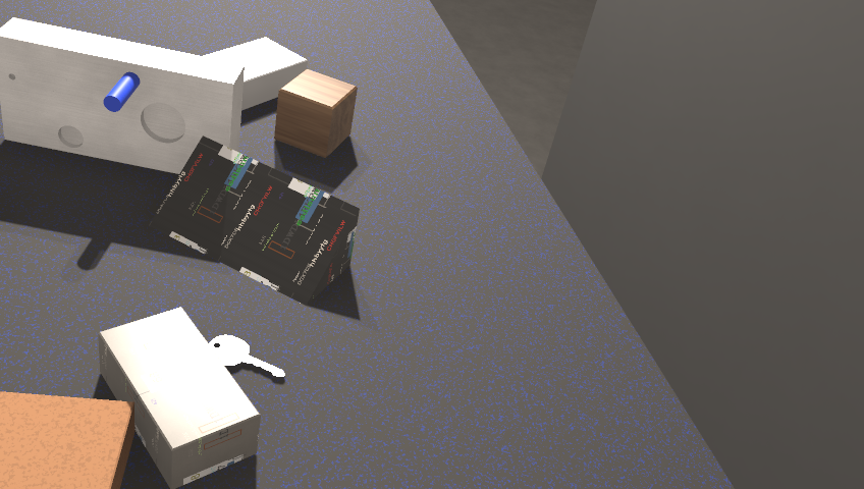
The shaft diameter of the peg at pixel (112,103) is 12 millimetres.
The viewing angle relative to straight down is 54°.
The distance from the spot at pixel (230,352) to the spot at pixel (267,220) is 110 millimetres.
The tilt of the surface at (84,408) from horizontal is 0°.
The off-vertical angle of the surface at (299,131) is 0°.
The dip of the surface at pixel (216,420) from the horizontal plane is 0°.
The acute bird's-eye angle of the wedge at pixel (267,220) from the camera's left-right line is 27°.
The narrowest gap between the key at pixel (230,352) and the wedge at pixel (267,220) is 54 millimetres.
